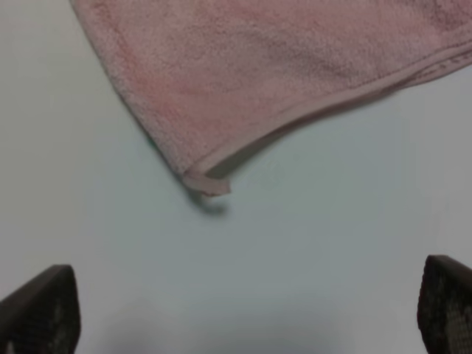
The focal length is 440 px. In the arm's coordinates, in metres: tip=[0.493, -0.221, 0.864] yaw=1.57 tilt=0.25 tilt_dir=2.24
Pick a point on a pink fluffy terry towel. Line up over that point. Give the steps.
Pink fluffy terry towel: at (214, 74)
Where the gripper would land: (202, 195)
Gap right in the picture: about 0.010 m
Gap up in the picture: about 0.058 m
Picture right, in the arm's axes = (cos(yaw), sin(yaw)) = (cos(1.57), sin(1.57)) = (0.001, 1.000)
Picture up, in the arm's axes = (-sin(yaw), cos(yaw)) = (-1.000, 0.001)
Move = gap right * picture right + gap up * picture up = 0.010 * (0.001, 1.000) + 0.058 * (-1.000, 0.001) = (-0.058, 0.010) m
Target = tip + move = (0.493, -0.221) + (-0.058, 0.010) = (0.435, -0.211) m
Distance to move = sqrt((-0.058)^2 + 0.010^2) = 0.059 m
Already lined up (within 0.02 m)? 0.059 >= 0.02, so no
